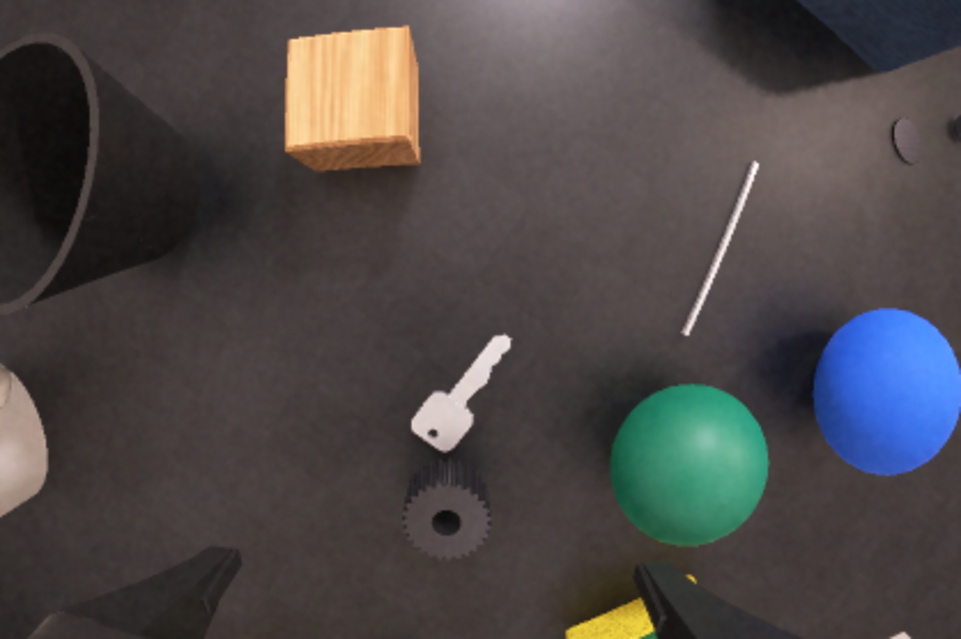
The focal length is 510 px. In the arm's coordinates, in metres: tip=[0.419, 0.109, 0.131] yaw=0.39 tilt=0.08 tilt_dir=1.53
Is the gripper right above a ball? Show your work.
Ball: at (688, 465)
Spot straight below the gripper: (439, 489)
Error right in the picture: about 0.074 m
Error up in the picture: about 0.020 m
Picture right, in the arm's axes = (cos(yaw), sin(yaw)) = (cos(0.39), sin(0.39)) = (0.925, 0.380)
Picture up, in the arm's axes = (-sin(yaw), cos(yaw)) = (-0.380, 0.925)
Move = error right * picture right + error up * picture up = 0.074 * (0.925, 0.380) + 0.020 * (-0.380, 0.925) = (0.061, 0.047) m
New position = tip + move = (0.419, 0.109) + (0.061, 0.047) = (0.480, 0.156) m
Length of the move = sqrt(0.061^2 + 0.047^2) = 0.077 m
Lined up (within 0.02 m)? 0.077 >= 0.02, so no
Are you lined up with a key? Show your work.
Key: at (451, 405)
Spot straight below the gripper: (439, 489)
Error right in the picture: about 0.004 m
Error up in the picture: about 0.024 m
Picture right, in the arm's axes = (cos(yaw), sin(yaw)) = (cos(0.39), sin(0.39)) = (0.925, 0.380)
Picture up, in the arm's axes = (-sin(yaw), cos(yaw)) = (-0.380, 0.925)
Move = error right * picture right + error up * picture up = 0.004 * (0.925, 0.380) + 0.024 * (-0.380, 0.925) = (-0.005, 0.024) m
New position = tip + move = (0.419, 0.109) + (-0.005, 0.024) = (0.414, 0.133) m
Length of the move = sqrt((-0.005)^2 + 0.024^2) = 0.025 m
Lined up (within 0.02 m)? 0.025 >= 0.02, so no
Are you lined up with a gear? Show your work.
Gear: at (447, 495)
Spot straight below the gripper: (439, 489)
Error right in the picture: about 0.003 m
Error up in the picture: about -0.002 m
Picture right, in the arm's axes = (cos(yaw), sin(yaw)) = (cos(0.39), sin(0.39)) = (0.925, 0.380)
Picture up, in the arm's axes = (-sin(yaw), cos(yaw)) = (-0.380, 0.925)
Move = error right * picture right + error up * picture up = 0.003 * (0.925, 0.380) + (-0.002) * (-0.380, 0.925) = (0.004, -0.001) m
New position = tip + move = (0.419, 0.109) + (0.004, -0.001) = (0.423, 0.108) m
Length of the move = sqrt(0.004^2 + (-0.001)^2) = 0.004 m
Lined up (within 0.02 m)? 0.004 < 0.02, so yes
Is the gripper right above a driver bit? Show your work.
Driver bit: at (720, 249)
Spot straight below the gripper: (439, 489)
Error right in the picture: about 0.106 m
Error up in the picture: about 0.086 m
Picture right, in the arm's axes = (cos(yaw), sin(yaw)) = (cos(0.39), sin(0.39)) = (0.925, 0.380)
Picture up, in the arm's axes = (-sin(yaw), cos(yaw)) = (-0.380, 0.925)
Move = error right * picture right + error up * picture up = 0.106 * (0.925, 0.380) + 0.086 * (-0.380, 0.925) = (0.065, 0.120) m
New position = tip + move = (0.419, 0.109) + (0.065, 0.120) = (0.484, 0.229) m
Length of the move = sqrt(0.065^2 + 0.120^2) = 0.136 m
Lined up (within 0.02 m)? 0.136 >= 0.02, so no
